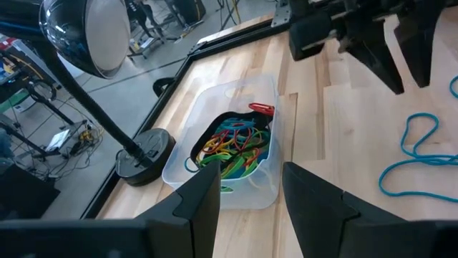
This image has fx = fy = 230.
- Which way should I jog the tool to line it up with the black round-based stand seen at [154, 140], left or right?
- Left
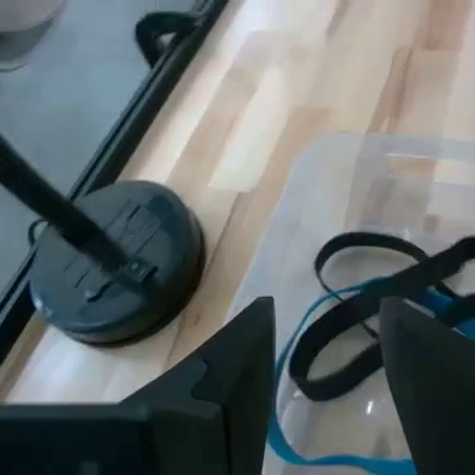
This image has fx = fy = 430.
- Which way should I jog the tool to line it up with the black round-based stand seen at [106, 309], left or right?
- Left
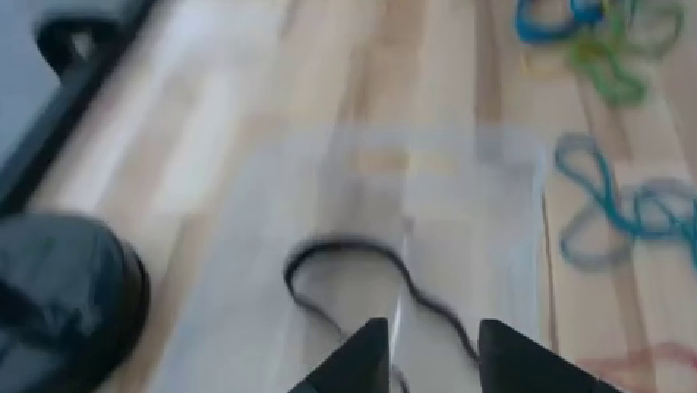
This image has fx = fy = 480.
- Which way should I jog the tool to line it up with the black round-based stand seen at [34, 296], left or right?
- Left
